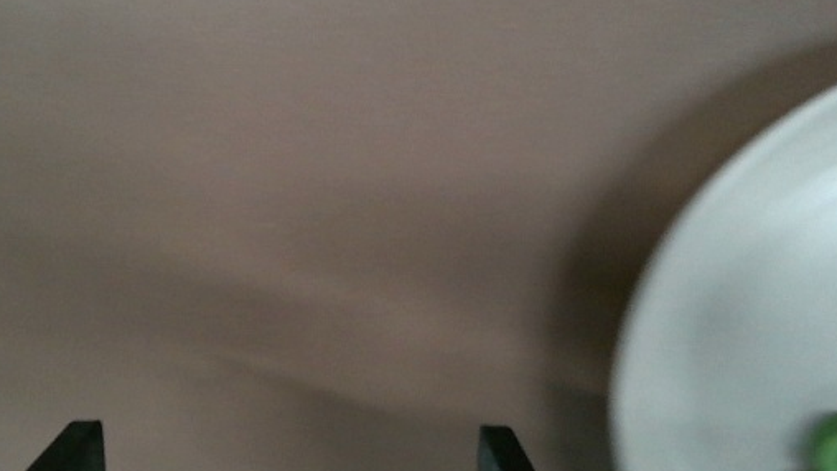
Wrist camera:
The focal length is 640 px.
Compared with the fingertips, the beige plate located at [732, 371] sits off to the side by 13.4 cm to the right.
From the hand camera's perspective, the beige plate located at [732, 371] is offset from the gripper centerline by 0.5 cm up.
Along where the gripper points, the separation between its tips and the beige plate located at [732, 371] is 3.3 cm.
